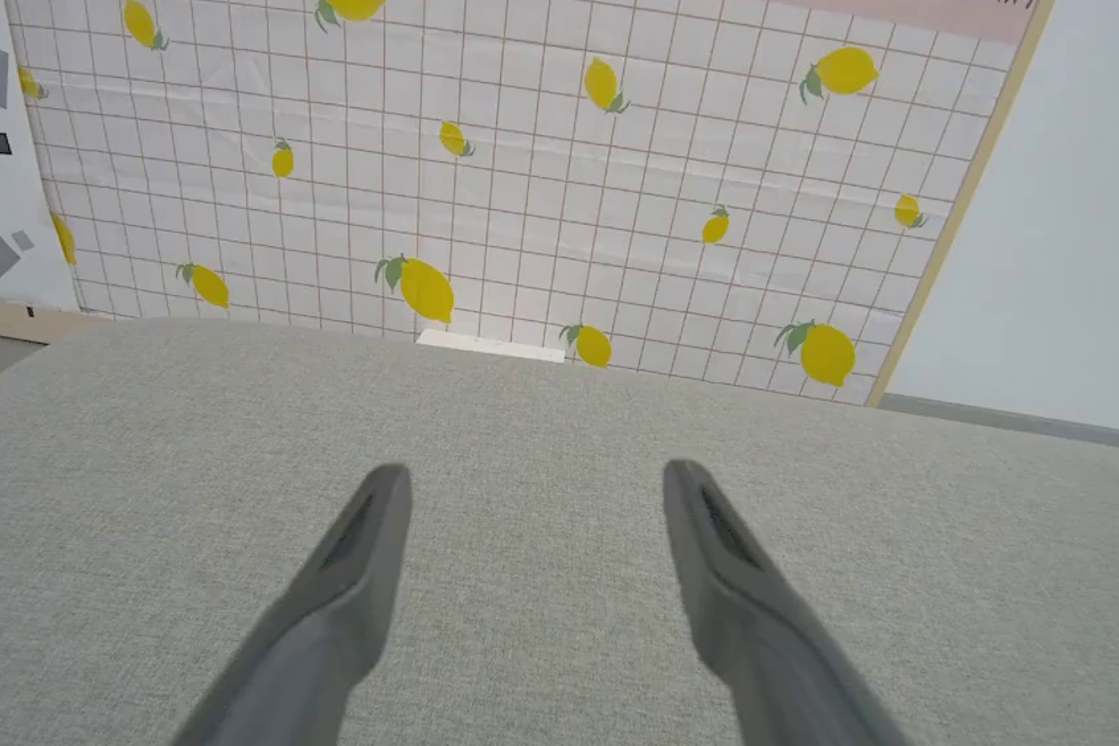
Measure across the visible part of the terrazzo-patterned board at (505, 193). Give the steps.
True size ≈ 127.9 cm
Edge pixels: (48, 193), (959, 193)
Size in pixels = 959 − 48 = 911 px
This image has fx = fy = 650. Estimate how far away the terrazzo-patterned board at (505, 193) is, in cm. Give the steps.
Depth = focal length × true size ÷ size in pixels = 650 × 127.9 ÷ 911 = 91.3 cm
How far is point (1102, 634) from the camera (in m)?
0.27
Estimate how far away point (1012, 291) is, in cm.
104.5
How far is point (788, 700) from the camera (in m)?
0.07
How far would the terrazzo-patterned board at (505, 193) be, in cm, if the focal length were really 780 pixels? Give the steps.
Depth = focal length × true size ÷ size in pixels = 780 × 127.9 ÷ 911 = 109.5 cm
